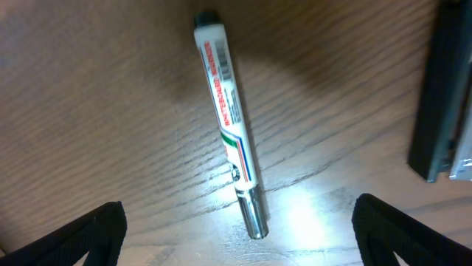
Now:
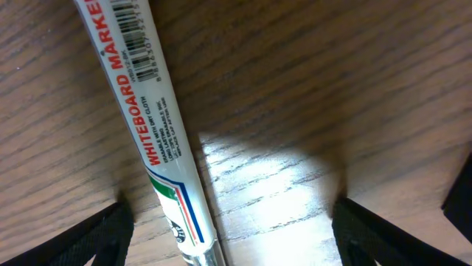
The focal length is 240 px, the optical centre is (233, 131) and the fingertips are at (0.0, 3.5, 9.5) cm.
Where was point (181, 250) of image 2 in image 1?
[236, 187]
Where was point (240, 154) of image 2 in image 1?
[272, 127]
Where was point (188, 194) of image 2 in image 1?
[243, 146]
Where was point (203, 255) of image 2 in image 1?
[250, 190]
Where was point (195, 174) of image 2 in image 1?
[247, 135]
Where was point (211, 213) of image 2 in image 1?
[255, 166]
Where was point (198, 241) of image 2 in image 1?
[247, 179]
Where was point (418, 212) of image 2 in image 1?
[392, 167]
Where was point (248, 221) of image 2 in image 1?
[277, 175]
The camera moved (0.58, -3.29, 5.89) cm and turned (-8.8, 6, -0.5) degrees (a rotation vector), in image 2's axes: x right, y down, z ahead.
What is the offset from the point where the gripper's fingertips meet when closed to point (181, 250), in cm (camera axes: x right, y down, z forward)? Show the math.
Same point in image 1: (236, 187)
Lens distortion: small
Without the rotation = (236, 187) rotated by (8.8, -6, 0.5) degrees = (211, 149)
Shift in y = 149 − 250 = -101 px
Pixels from centre = 149 − 131 = 18 px
Depth = (focal length × move down − pixels from centre × move ahead) ÷ shift = (240 × (-3.29) − 18 × 5.89) ÷ (-101) = (-789.6 − 106.02) ÷ (-101) = -895.62 ÷ (-101) = 8.9 cm
Right of the camera = (x − centre x) × depth ÷ focal length = (181 − 233) × 8.9 ÷ 240 = -1.9 cm
Down from the camera = (y − centre y) × depth ÷ focal length = (250 − 131) × 8.9 ÷ 240 = 4.4 cm
From the fingertips = (right, down, depth) − fingertips = (-1.9, 4.4, 8.9) − (0.0, 3.5, 9.5) = (-1.9, 0.9, -0.6) cm
Between the fingers? yes
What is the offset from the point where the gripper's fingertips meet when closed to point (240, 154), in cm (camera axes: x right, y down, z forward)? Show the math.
Same point in image 1: (272, 127)
Lens distortion: small
Without the rotation = (272, 127) rotated by (8.8, -6, 0.5) degrees = (247, 90)
Shift in y = 90 − 154 = -64 px
Pixels from centre = 90 − 131 = -41 px
Depth = (focal length × move down − pixels from centre × move ahead) ÷ shift = (240 × (-3.29) − (-41) × 5.89) ÷ (-64) = (-789.6 − (-241.49)) ÷ (-64) = -548.11 ÷ (-64) = 8.6 cm
Right of the camera = (x − centre x) × depth ÷ focal length = (240 − 233) × 8.6 ÷ 240 = 0.3 cm
Down from the camera = (y − centre y) × depth ÷ focal length = (154 − 131) × 8.6 ÷ 240 = 0.8 cm
From the fingertips = (right, down, depth) − fingertips = (0.3, 0.8, 8.6) − (0.0, 3.5, 9.5) = (0.3, -2.7, -0.9) cm
Between the fingers? no
